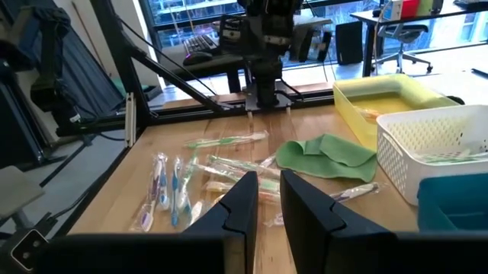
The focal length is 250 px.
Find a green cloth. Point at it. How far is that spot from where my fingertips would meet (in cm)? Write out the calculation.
Where the fingertips would meet: pixel (272, 178), depth ≈ 10.9 cm
Green cloth: pixel (325, 157), depth ≈ 47.9 cm
Ahead = object depth - fingertip depth = 47.9 - 10.9 = 37.0 cm
Right of the fingertips ≈ 13.9 cm
Down from the fingertips ≈ 2.1 cm
Total distance = √(ahead² + right² + down²) = √(37.0² + 13.9² + 2.1²) = 39.6 cm
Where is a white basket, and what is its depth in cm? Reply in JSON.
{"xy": [441, 132], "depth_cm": 43.9}
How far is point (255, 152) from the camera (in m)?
0.538
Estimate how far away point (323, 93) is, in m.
0.723
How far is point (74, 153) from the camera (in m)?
2.487
